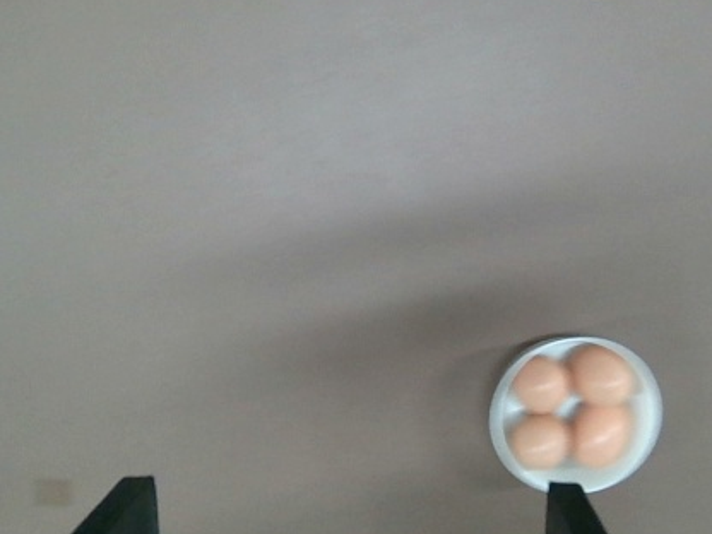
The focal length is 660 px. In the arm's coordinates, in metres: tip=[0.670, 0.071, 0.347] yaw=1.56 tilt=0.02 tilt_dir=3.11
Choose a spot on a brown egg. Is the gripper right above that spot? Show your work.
Brown egg: pixel (605, 379)
Going straight down, the gripper lands at: (382, 286)
Gap right in the image ~ 0.158 m
Gap up in the image ~ -0.061 m
Image right, in the arm's axes = (cos(yaw), sin(yaw)) = (cos(1.56), sin(1.56)) = (0.011, 1.000)
Image up, in the arm's axes = (-sin(yaw), cos(yaw)) = (-1.000, 0.011)
Move = gap right * image right + gap up * image up = 0.158 * (0.011, 1.000) + (-0.061) * (-1.000, 0.011) = (0.063, 0.157) m
New position = tip + move = (0.670, 0.071) + (0.063, 0.157) = (0.733, 0.228) m
Length of the move = sqrt(0.063**2 + 0.157**2) = 0.169 m
Lined up (within 0.02 m)? 0.169 >= 0.02, so no
